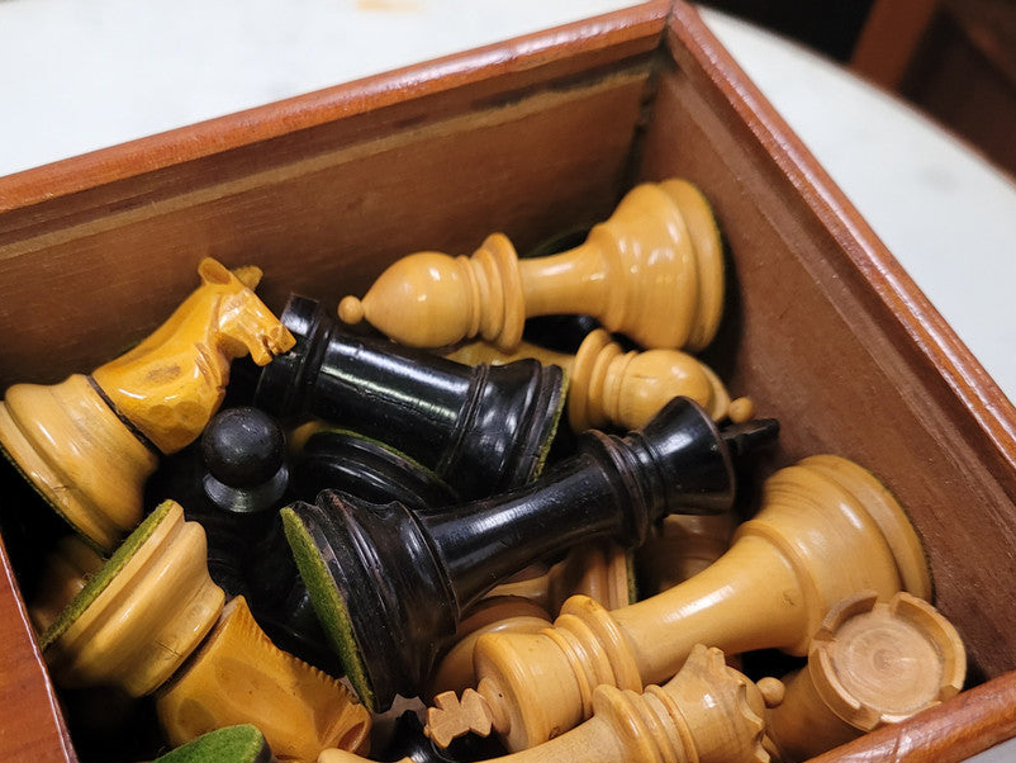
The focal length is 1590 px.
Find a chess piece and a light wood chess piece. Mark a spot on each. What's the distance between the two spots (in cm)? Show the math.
Chess piece: at (492, 539), depth ≈ 27.8 cm
Light wood chess piece: at (715, 605), depth ≈ 27.3 cm
Offset in the image plane ≈ 4.0 cm
Depth offset = 27.8 - 27.3 = 0.5 cm
Distance = √(offset in the image plane² + depth offset²) = √(4.0² + 0.5²) = 4.0 cm
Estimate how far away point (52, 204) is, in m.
0.286
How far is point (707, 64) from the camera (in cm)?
30.8
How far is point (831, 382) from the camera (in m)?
0.296
